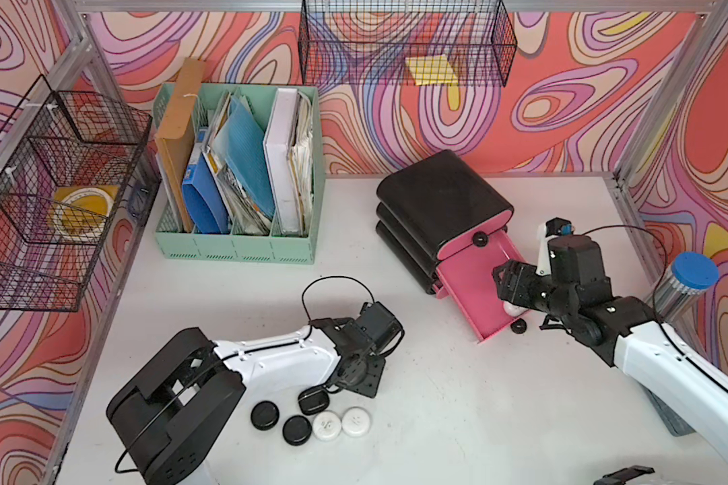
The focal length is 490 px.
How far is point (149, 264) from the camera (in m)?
1.071
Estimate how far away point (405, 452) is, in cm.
83.2
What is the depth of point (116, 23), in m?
0.955
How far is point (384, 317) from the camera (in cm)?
72.5
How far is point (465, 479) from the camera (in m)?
0.813
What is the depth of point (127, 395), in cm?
47.9
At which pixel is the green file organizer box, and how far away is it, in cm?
(299, 248), 102.6 cm
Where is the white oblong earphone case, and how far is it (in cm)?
(382, 440), 83.8 cm
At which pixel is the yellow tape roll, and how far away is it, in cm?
(75, 212), 71.1 cm
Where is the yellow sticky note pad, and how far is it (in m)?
(434, 69), 0.930 m
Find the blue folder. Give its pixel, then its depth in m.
(207, 206), 0.953 m
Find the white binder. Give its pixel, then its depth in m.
(277, 147), 0.916 m
